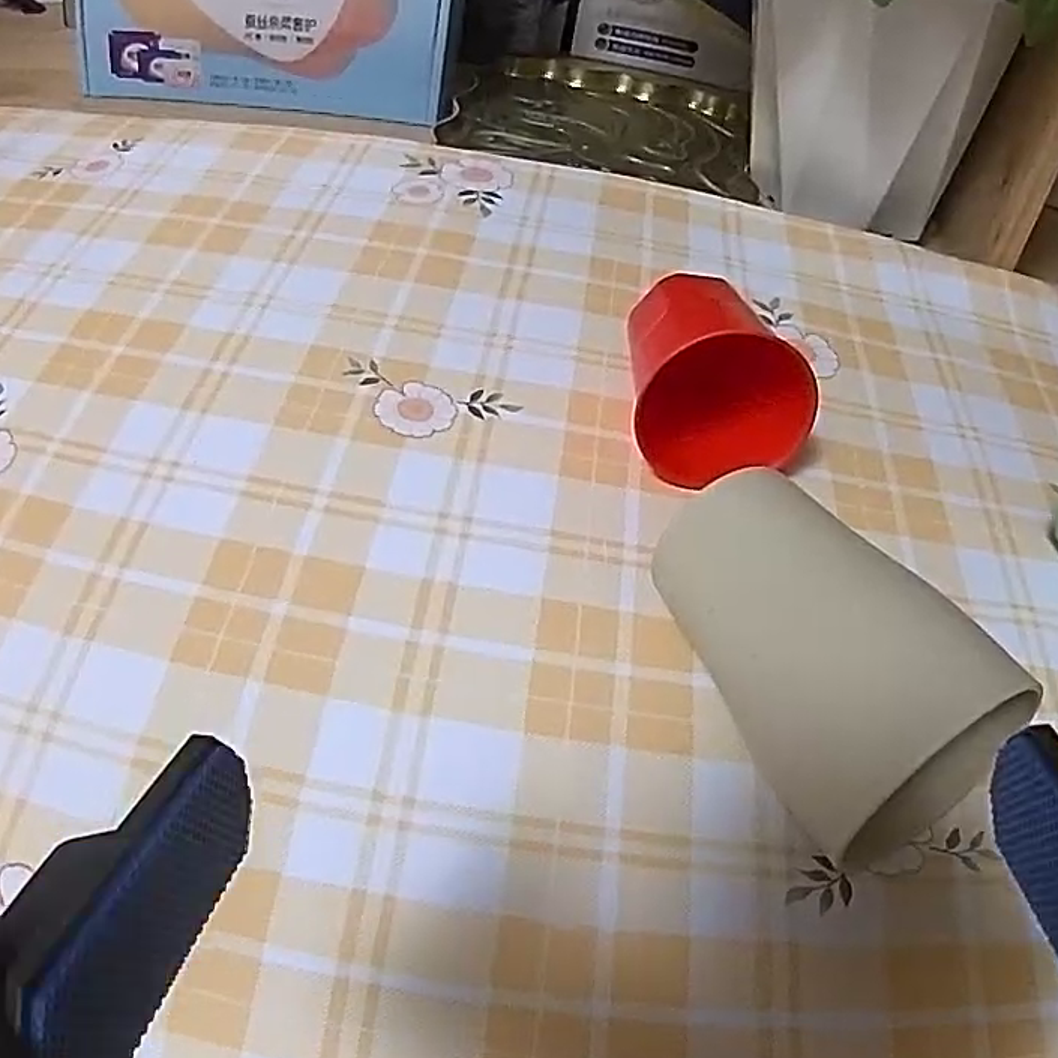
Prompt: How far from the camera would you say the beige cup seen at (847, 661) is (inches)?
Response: The beige cup seen at (847, 661) appears at a camera distance of 8.5 in.

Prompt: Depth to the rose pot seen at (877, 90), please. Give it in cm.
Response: The estimated depth of the rose pot seen at (877, 90) from the camera is 46.2 cm.

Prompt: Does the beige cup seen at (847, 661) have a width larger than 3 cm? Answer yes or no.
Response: Yes

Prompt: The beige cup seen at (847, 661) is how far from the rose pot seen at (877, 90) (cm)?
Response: The real-world distance between the rose pot seen at (877, 90) and the beige cup seen at (847, 661) is approximately 36.4 cm.

